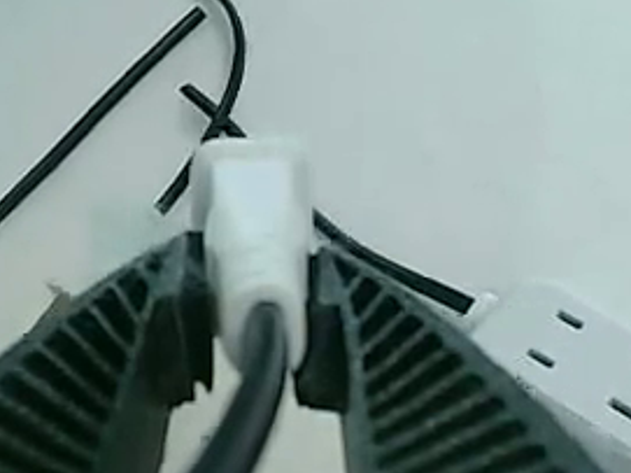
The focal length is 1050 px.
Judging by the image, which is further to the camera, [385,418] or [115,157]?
[115,157]

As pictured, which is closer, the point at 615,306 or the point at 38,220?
the point at 615,306

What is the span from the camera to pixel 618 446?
23.5 centimetres

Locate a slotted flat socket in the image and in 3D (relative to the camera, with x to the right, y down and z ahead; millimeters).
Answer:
(590, 364), at (62, 29, 244)

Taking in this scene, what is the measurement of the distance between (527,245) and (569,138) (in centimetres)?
3.7

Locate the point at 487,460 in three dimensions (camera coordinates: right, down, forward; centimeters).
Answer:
(1.5, 2.0, 9.6)

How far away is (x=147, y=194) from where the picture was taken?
32.9 centimetres

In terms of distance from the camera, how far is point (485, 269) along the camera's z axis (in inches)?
11.21

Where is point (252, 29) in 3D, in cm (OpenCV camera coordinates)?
(-2.2, -7.1, 35.7)

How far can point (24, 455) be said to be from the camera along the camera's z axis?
0.310 feet

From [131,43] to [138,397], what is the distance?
27.5cm

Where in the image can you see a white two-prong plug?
[247,201]

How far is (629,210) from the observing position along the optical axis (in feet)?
0.930

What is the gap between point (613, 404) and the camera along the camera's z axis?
0.239 meters

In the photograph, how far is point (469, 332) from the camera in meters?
0.263

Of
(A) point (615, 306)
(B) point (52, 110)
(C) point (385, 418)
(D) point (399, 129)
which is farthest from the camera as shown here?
(B) point (52, 110)

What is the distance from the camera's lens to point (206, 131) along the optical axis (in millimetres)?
330

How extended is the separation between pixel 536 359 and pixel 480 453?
156 millimetres

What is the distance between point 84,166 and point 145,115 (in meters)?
0.026
